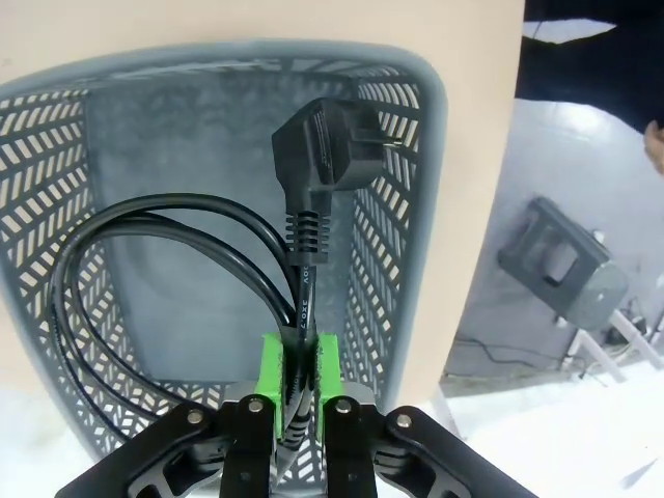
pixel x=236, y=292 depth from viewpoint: 12.0 in.
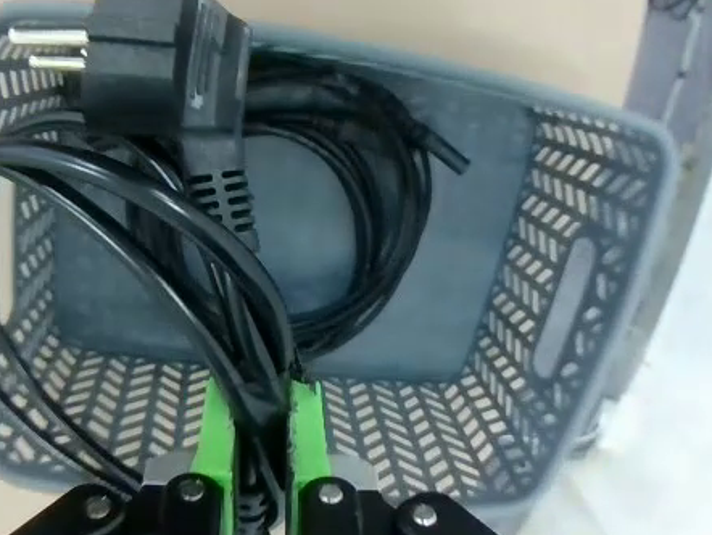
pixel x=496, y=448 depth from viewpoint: 13.6 in.
